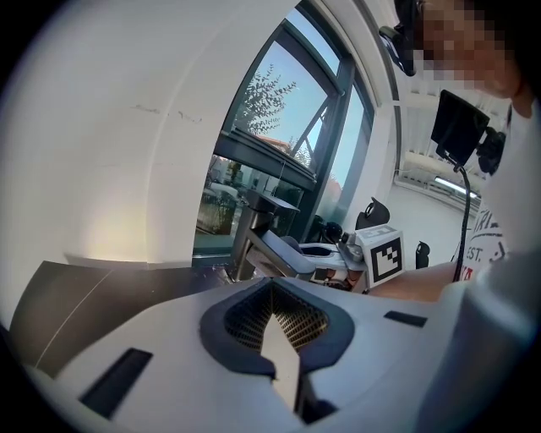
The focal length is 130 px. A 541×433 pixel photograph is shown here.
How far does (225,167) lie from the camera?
60.0 cm

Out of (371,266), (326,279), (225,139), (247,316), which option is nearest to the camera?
(247,316)

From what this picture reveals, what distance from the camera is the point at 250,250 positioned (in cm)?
21.0

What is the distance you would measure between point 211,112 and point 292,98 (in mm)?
735

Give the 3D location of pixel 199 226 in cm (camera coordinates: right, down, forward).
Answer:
(-40.0, 6.0, 65.9)

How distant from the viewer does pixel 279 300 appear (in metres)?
0.090

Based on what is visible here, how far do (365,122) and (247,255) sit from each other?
2231mm

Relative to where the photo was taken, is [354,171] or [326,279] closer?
[326,279]

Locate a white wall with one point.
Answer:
(109, 153)

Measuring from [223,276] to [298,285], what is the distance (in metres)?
0.210

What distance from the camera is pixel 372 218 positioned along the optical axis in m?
0.811

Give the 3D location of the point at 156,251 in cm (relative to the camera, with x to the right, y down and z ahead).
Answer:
(-22.8, 7.2, 20.1)

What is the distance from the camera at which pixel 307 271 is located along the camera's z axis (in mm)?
140

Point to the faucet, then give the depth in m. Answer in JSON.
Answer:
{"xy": [258, 222], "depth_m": 0.209}

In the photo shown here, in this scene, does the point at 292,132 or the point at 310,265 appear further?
the point at 292,132

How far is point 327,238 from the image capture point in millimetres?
1279

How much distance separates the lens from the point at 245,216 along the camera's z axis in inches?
8.50

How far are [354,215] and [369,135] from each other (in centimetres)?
114.8

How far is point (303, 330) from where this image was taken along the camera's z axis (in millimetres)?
67
